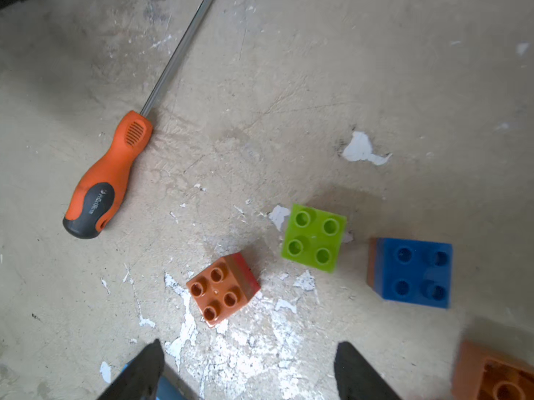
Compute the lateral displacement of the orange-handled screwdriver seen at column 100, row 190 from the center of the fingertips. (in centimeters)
11.8 to the left
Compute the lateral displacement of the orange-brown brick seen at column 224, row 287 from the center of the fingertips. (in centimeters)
1.5 to the left
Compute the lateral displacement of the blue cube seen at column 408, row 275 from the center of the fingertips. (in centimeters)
8.6 to the right
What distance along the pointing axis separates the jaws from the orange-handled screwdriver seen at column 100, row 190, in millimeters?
121
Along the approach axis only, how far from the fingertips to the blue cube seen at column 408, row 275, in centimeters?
4.3
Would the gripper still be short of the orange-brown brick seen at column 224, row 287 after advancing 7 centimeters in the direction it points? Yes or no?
No.
